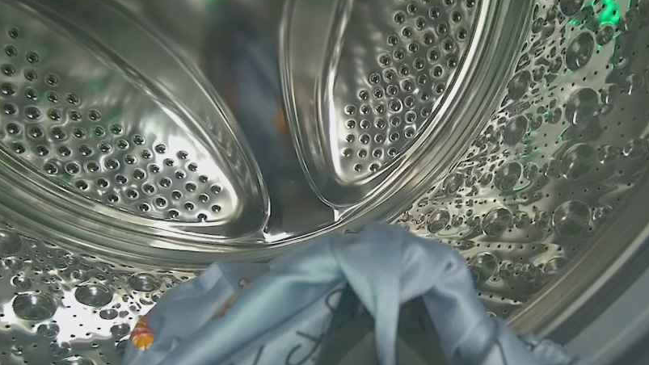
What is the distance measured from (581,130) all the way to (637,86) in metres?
0.042

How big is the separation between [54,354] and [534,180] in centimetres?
36.3

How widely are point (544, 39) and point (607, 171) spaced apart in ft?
0.396

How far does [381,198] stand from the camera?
0.415 m

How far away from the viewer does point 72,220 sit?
1.261 feet

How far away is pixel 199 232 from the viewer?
1.374 ft

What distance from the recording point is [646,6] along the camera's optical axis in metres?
0.217

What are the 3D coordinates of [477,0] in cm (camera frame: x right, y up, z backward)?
(13.1, 15.6, -34.1)

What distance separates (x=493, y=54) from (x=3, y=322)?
0.424m

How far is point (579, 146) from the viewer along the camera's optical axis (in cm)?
25.5

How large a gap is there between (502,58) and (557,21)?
2.25 inches

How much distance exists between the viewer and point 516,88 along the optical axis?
1.051 ft

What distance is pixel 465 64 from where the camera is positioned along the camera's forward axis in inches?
14.33

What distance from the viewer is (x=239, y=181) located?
40.1 cm

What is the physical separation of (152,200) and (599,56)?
15.43 inches

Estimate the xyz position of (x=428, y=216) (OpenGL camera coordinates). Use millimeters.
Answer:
(97, -31, -363)

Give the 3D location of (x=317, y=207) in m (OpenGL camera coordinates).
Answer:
(-0.007, -0.026, -0.419)

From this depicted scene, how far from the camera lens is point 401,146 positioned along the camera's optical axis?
1.325 feet
